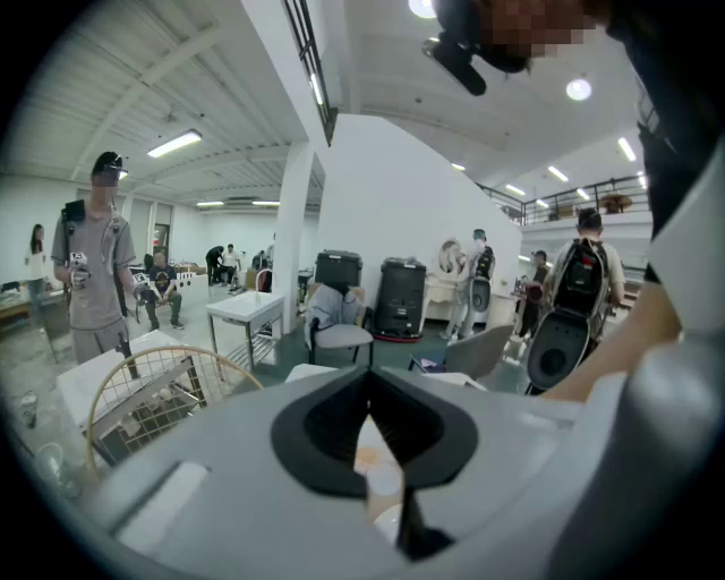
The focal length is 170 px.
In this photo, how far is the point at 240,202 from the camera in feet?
13.51

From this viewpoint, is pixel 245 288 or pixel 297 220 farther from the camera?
pixel 245 288

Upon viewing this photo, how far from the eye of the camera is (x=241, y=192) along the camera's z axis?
143.03 inches

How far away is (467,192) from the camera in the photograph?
2670 millimetres

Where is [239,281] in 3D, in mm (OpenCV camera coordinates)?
(-4022, -29, 4844)

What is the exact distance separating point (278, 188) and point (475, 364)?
5.01m

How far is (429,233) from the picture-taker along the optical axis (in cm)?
276.2

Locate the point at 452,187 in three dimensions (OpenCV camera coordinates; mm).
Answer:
(1624, -1728, 2653)

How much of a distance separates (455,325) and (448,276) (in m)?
0.87

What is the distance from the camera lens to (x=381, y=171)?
8.497ft

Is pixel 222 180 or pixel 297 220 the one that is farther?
pixel 222 180

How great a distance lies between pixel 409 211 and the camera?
2.70 m

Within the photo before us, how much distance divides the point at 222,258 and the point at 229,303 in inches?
179.31

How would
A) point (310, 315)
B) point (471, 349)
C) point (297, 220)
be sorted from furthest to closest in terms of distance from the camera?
point (297, 220)
point (310, 315)
point (471, 349)

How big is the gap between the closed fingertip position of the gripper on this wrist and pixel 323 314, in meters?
1.36

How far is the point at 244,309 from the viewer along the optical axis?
4.211ft

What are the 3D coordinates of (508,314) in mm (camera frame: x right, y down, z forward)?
(2642, 584, 2530)

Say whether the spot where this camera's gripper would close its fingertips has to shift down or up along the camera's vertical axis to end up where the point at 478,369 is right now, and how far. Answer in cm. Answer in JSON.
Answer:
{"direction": "down", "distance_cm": 44.7}

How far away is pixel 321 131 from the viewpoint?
6.142 feet

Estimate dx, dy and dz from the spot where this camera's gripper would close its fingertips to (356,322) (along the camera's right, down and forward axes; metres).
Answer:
(-0.070, 0.310, 1.412)

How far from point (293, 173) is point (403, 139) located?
7.148 ft

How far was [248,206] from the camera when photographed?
168.61 inches

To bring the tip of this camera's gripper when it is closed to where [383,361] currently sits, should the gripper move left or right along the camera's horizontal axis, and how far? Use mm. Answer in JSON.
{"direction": "right", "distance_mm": 207}

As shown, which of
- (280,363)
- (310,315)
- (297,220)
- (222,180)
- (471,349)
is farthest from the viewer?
(222,180)

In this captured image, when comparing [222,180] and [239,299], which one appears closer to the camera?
[239,299]

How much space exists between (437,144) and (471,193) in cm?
480.8

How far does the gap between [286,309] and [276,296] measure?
212 millimetres
